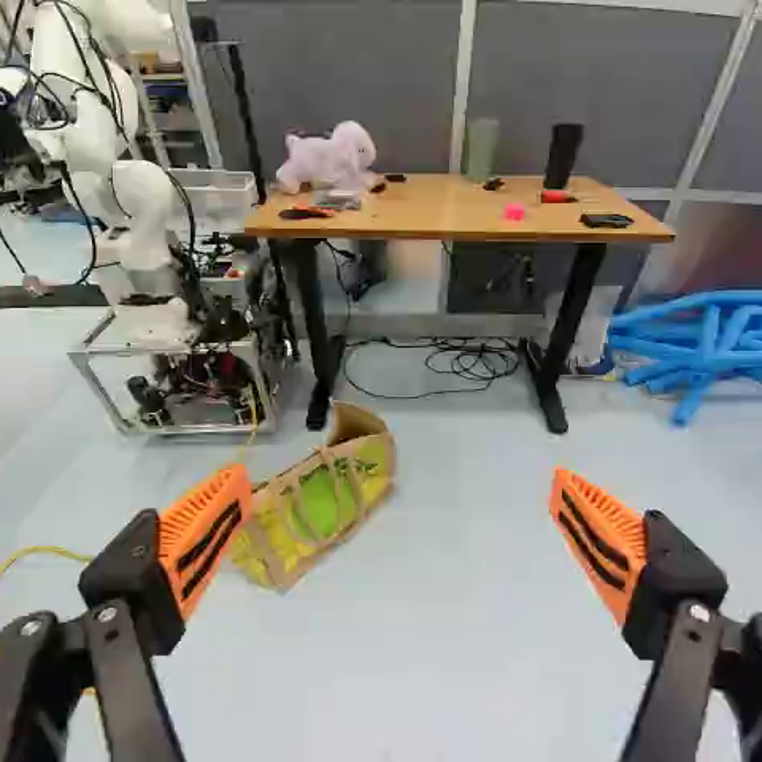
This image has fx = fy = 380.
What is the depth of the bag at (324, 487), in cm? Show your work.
Actual size ~ 49.9 cm
Endpoints: (245, 572), (384, 424)
Size in the image = sqrt((384 - 245)**2 + (572 - 424)**2) = 203 px
Depth = focal length * actual size / size in the image = 380 * 49.9 / 203 = 93.4 cm
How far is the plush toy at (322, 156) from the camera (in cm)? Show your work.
Actual size ~ 25.4 cm
Endpoints: (290, 156), (374, 158)
Size in the image = sqrt((374 - 290)**2 + (158 - 156)**2) = 84 px
Depth = focal length * actual size / size in the image = 380 * 25.4 / 84 = 114.9 cm
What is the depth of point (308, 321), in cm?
126.4
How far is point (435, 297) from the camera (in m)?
1.744
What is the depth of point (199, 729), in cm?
74.3
